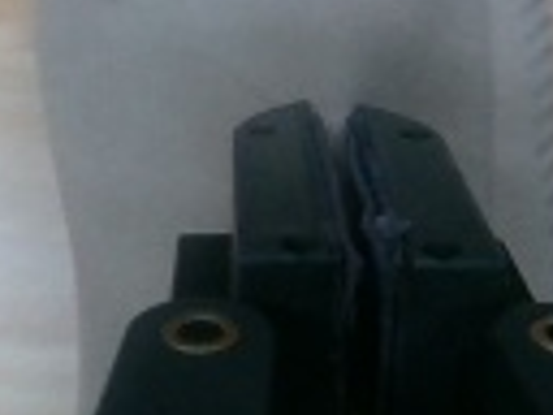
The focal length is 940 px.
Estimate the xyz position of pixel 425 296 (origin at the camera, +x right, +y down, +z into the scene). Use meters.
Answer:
(0.012, 0.007, 0.078)

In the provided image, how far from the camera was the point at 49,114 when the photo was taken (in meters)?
0.161

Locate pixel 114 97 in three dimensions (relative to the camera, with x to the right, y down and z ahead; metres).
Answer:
(-0.027, -0.018, 0.155)

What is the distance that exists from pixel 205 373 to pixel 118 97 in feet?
0.307

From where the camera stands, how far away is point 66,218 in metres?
0.149

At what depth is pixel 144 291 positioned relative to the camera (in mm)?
134

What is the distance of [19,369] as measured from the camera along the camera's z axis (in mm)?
152

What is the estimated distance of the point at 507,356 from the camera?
72mm

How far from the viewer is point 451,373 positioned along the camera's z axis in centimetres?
8.0

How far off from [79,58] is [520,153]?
2.99 inches

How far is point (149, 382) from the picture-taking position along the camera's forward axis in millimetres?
67

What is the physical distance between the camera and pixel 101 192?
0.476 ft

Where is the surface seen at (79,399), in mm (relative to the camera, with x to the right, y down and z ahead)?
(-30, 29, 142)

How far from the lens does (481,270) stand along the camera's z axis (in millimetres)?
78

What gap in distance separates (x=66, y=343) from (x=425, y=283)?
9.0 centimetres
